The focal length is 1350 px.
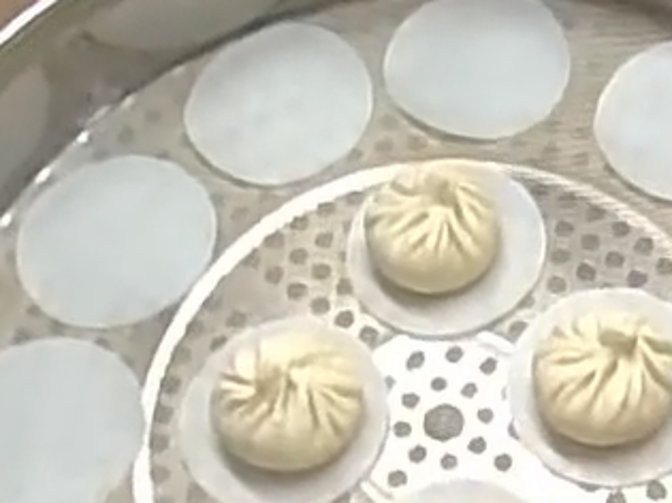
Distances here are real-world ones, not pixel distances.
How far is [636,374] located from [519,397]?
6.4 cm

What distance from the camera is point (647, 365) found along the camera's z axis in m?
0.566

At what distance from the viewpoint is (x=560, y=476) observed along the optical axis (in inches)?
23.44

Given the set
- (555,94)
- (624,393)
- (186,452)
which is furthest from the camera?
(555,94)

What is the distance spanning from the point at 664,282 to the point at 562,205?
65 mm

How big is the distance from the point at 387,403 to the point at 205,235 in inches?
5.58

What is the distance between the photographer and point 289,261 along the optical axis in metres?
0.674

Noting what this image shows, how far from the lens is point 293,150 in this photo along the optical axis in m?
0.704

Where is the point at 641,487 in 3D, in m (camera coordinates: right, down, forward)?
(0.136, 0.105, 0.587)

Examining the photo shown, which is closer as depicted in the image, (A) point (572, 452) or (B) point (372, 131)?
(A) point (572, 452)

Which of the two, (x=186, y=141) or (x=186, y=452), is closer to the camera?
(x=186, y=452)

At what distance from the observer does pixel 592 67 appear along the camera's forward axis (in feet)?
2.276

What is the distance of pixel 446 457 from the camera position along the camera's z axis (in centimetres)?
61.2

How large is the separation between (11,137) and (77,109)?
0.039 m

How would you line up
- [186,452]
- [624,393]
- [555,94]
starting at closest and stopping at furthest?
[624,393], [186,452], [555,94]

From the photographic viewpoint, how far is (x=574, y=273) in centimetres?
64.3

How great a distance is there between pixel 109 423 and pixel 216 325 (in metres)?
0.068

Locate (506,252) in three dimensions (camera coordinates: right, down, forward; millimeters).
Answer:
(85, 0, 669)

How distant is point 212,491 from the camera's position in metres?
0.615

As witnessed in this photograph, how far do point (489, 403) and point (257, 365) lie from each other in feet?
0.363

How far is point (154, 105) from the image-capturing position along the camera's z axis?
0.731m

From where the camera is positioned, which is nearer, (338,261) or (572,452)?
(572,452)

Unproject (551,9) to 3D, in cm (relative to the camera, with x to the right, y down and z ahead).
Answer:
(11.6, -13.0, 72.1)
